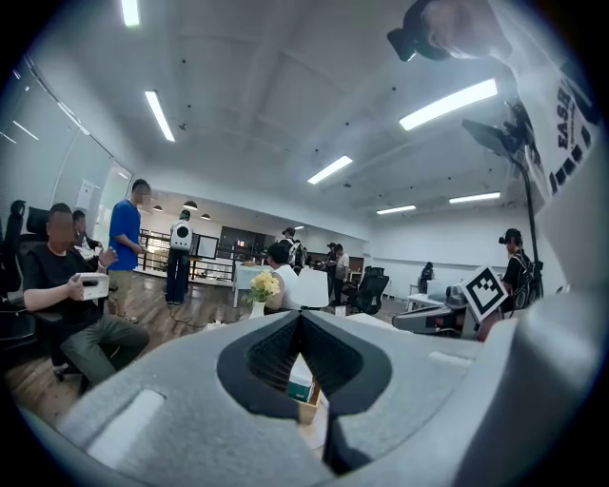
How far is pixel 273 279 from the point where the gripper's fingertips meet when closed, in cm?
56.4

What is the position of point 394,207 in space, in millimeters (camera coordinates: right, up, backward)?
(2842, 1036, -3900)

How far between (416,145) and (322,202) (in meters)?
3.092

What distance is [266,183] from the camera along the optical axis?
380.1 cm

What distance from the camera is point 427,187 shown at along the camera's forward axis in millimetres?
3103

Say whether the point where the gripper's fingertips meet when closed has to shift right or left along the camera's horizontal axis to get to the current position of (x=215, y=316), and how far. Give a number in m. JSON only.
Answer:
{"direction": "left", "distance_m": 1.357}

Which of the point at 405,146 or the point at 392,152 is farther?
the point at 392,152

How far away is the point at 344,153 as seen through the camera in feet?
9.673

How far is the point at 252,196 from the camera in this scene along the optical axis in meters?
3.634

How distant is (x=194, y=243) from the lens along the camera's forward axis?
2.456m

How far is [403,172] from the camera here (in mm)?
2929

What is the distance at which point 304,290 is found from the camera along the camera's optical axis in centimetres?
70.9

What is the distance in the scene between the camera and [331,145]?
9.186 ft

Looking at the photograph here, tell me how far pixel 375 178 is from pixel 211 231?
19.916 feet

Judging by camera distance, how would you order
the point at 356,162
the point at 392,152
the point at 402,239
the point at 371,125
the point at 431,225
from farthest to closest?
the point at 402,239 → the point at 431,225 → the point at 356,162 → the point at 392,152 → the point at 371,125

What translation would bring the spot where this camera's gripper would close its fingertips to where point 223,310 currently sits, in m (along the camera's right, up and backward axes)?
(-1.361, -1.143, -2.061)

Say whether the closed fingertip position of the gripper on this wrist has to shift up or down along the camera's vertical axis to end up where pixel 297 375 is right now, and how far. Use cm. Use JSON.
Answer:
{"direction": "down", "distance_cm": 43.1}

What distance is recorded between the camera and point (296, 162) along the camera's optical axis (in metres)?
3.552

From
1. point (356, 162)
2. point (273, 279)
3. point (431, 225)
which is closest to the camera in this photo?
point (273, 279)

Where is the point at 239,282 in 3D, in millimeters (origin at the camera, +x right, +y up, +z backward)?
(-1135, -759, -2457)

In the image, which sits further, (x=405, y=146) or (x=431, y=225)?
(x=431, y=225)

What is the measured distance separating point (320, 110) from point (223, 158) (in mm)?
2674

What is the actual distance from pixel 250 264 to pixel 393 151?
387.9cm

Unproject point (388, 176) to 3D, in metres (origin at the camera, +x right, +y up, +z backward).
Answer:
(2.289, 1.715, -3.254)

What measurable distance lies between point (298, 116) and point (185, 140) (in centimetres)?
294.0

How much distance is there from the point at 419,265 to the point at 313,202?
4.026 m

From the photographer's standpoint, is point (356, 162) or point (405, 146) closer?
point (405, 146)
